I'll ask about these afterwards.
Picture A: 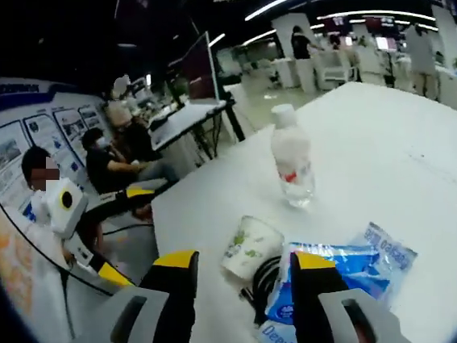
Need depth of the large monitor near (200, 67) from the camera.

51.7 cm.

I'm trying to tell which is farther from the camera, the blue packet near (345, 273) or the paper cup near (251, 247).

The paper cup.

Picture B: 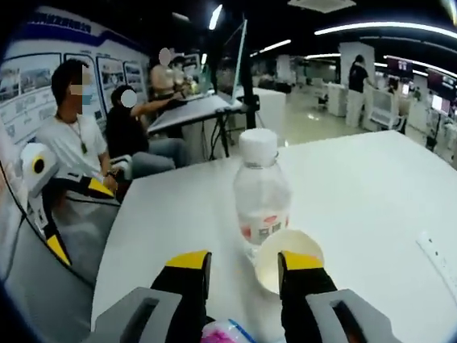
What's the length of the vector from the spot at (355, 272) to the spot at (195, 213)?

30.5 cm.

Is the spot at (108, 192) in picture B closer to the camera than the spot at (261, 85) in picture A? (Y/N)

Y.

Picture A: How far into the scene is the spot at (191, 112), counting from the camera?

61.4 cm.

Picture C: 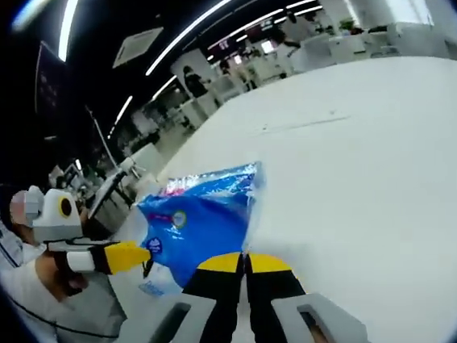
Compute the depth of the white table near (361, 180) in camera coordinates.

19.3 cm.

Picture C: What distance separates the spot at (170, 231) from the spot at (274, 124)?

41.9 cm.

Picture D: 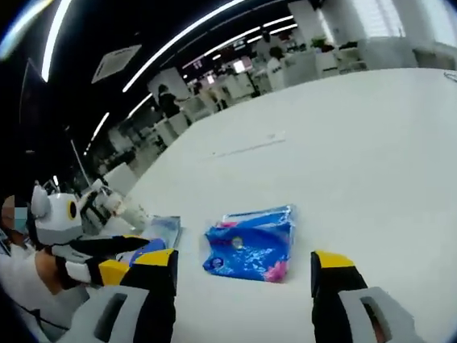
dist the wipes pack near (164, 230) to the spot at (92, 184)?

26.2 cm.

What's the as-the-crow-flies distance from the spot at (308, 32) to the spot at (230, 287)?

646.9 cm.

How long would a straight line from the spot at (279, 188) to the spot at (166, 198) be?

33.7 cm.

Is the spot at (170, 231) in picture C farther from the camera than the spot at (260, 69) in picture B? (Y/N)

N.

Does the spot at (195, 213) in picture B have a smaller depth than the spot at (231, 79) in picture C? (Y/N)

Y.

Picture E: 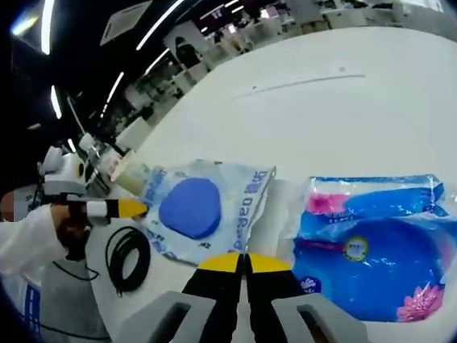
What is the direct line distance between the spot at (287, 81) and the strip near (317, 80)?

6.9 cm.

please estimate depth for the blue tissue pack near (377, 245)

7.0 cm.

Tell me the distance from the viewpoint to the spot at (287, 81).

30.1 cm.

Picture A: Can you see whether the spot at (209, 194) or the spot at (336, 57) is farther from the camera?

The spot at (336, 57).

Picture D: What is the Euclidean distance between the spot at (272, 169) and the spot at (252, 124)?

31.3 cm.

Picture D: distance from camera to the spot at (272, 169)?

34.6 cm.

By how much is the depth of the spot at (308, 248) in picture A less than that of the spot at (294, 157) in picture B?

27.6 cm.

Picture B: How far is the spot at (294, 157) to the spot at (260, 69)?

490.2 cm.

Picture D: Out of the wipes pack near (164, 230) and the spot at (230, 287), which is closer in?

The spot at (230, 287).

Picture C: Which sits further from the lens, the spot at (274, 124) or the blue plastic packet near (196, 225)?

The spot at (274, 124).

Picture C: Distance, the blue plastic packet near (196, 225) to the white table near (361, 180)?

23.0 cm.

